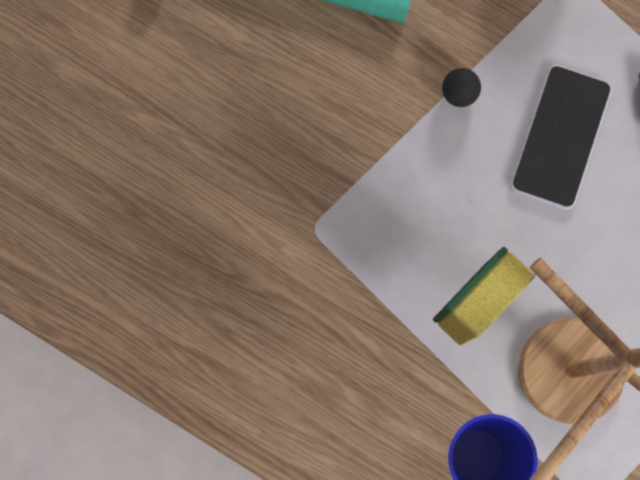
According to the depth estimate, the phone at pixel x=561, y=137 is 107.0 cm from the camera.
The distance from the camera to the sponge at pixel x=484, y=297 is 86.7 cm.
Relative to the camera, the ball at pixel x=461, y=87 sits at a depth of 104.8 cm.
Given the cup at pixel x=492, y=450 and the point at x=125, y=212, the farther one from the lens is the point at x=125, y=212.
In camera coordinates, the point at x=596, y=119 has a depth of 107.3 cm.
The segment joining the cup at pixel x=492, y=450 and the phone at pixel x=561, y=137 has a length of 36.3 cm.
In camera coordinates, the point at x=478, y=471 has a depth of 85.8 cm.
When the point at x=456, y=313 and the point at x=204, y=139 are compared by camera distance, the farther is the point at x=204, y=139.
